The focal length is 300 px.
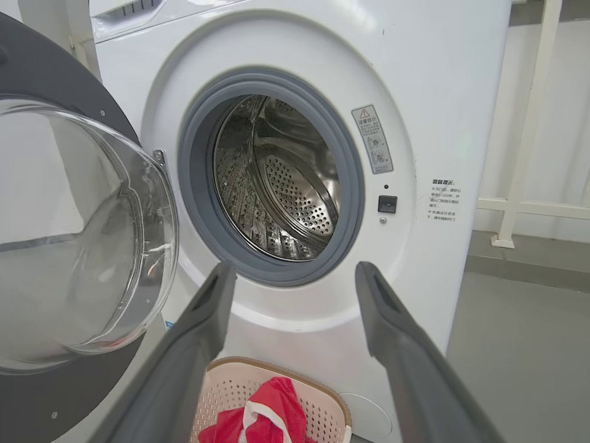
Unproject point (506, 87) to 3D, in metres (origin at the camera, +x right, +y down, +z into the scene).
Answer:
(0.702, -0.445, 1.040)

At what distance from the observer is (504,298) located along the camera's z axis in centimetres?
94.3

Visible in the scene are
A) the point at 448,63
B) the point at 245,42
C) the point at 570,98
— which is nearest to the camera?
the point at 448,63

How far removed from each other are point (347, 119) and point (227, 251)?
313mm

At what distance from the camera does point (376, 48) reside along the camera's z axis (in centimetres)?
32.6

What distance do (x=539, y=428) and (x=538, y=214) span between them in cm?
77.2

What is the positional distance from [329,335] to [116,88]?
21.67 inches

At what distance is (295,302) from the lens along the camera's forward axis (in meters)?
0.507

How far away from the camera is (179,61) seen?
462mm

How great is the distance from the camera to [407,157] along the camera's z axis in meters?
0.353

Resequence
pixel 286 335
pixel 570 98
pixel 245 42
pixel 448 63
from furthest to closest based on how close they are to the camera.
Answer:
pixel 570 98
pixel 286 335
pixel 245 42
pixel 448 63

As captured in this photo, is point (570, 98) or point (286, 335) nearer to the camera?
point (286, 335)

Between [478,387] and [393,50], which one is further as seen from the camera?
[478,387]

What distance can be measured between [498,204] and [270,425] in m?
1.076

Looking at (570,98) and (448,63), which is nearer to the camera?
(448,63)

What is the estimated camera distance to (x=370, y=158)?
0.378m

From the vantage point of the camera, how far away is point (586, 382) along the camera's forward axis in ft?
2.081

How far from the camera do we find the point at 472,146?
0.313m

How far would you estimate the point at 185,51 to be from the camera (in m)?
0.450

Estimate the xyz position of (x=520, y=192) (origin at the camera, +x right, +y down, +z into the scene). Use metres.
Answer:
(0.773, -0.099, 1.055)

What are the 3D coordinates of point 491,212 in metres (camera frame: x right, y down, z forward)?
(0.758, -0.033, 1.181)

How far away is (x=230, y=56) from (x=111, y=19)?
23.9 centimetres

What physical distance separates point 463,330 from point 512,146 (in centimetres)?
68.6
